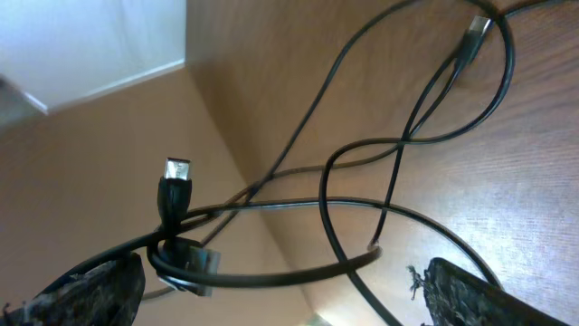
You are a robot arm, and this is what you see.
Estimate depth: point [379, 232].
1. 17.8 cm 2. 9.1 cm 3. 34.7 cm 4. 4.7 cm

3

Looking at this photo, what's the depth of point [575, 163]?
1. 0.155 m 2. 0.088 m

1

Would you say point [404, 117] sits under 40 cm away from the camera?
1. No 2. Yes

2

